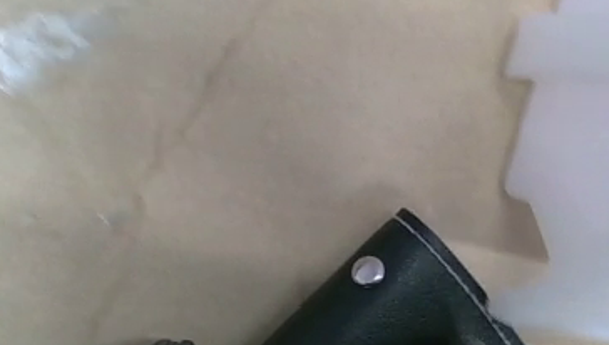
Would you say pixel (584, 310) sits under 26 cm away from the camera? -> yes
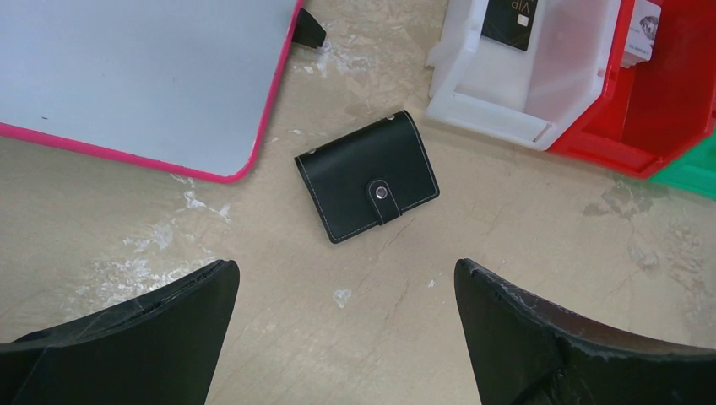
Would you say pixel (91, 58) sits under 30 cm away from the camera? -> yes
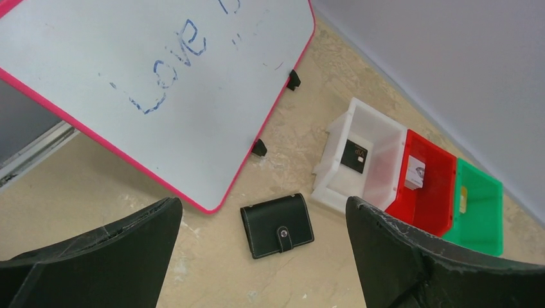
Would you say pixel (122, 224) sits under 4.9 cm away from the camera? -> no
